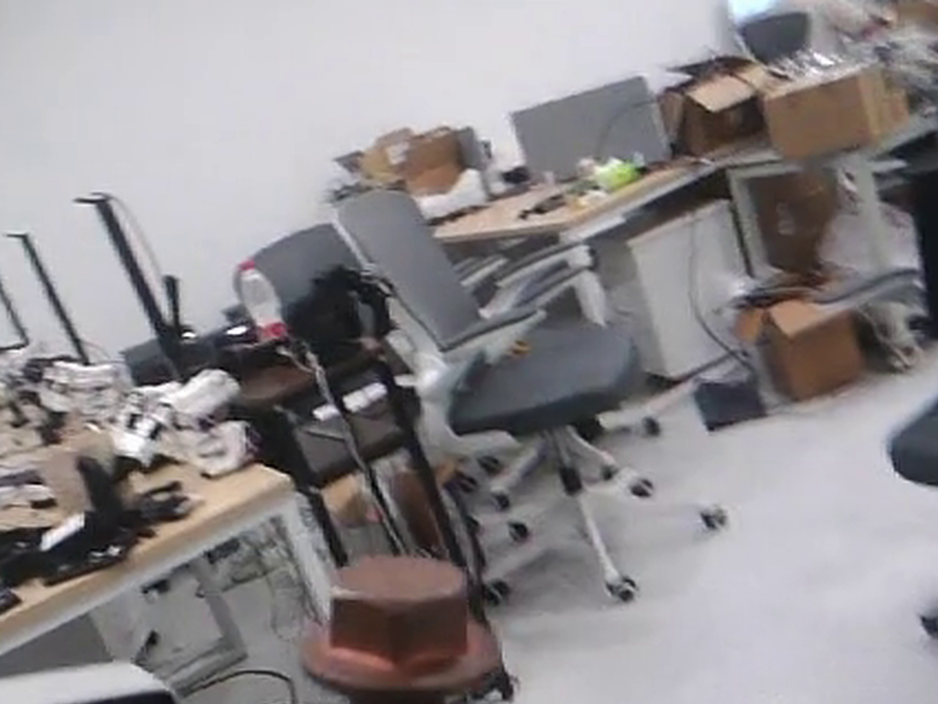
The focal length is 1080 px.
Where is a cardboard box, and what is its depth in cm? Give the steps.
Pixel: (810, 342)
Endpoints: (789, 302), (815, 396)
Size in pixels = √((815 - 789)² + (396 - 302)²) = 98 px
True size ≈ 30.1 cm
Depth = focal length × true size / size in pixels = 1080 × 30.1 / 98 = 331.7 cm
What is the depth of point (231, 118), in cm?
462.9
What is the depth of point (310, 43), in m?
4.672
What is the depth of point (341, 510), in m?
2.670
